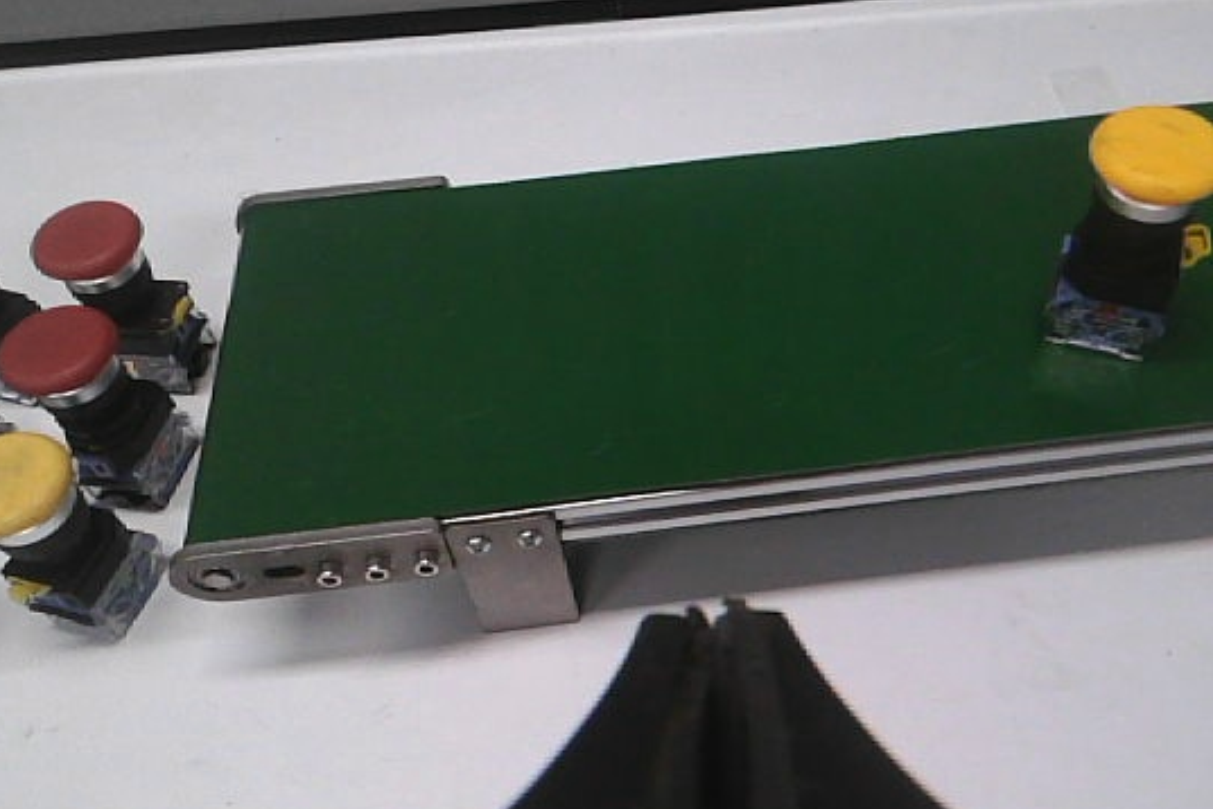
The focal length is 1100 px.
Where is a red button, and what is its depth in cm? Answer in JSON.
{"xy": [84, 242], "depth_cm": 40.1}
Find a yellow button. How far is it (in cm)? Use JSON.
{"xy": [1164, 154], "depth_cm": 32.8}
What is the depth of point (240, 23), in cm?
59.1
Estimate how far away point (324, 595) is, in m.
0.399
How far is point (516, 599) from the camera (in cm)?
37.0
